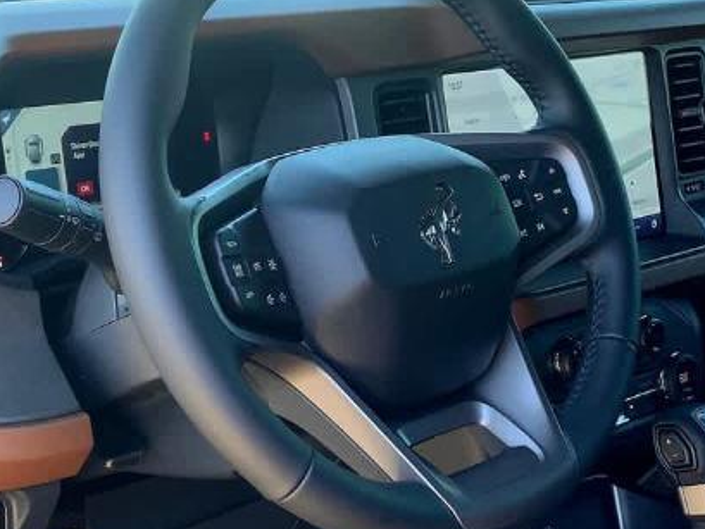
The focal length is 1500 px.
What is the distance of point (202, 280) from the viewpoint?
4.84 ft

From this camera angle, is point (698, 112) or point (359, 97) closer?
point (359, 97)

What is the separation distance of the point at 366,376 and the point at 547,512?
0.89 ft

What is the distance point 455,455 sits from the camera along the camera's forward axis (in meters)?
1.73

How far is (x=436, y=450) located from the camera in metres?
1.70

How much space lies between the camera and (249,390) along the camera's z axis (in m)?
1.46

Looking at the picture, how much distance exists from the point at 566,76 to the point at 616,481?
88cm

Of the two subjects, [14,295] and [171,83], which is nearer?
[171,83]

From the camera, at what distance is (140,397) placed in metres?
1.81

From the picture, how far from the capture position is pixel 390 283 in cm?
160

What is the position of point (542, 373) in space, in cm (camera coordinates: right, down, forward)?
(30, 17, 235)

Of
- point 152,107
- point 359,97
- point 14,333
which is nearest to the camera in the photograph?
point 152,107

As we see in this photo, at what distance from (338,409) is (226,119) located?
2.56 feet

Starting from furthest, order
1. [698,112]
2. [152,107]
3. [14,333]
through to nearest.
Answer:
[698,112] > [14,333] > [152,107]

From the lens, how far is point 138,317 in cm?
145

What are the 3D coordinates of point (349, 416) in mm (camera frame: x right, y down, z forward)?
(-3, 159, 1569)

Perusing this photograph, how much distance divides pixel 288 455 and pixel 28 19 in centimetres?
72

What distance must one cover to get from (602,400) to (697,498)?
0.47 meters

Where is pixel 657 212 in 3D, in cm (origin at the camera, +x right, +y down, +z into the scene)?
(58, -10, 286)

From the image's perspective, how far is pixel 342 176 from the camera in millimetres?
1648

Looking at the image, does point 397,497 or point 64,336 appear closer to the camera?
point 397,497

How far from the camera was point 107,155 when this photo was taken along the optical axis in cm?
146

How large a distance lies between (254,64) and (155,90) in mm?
753
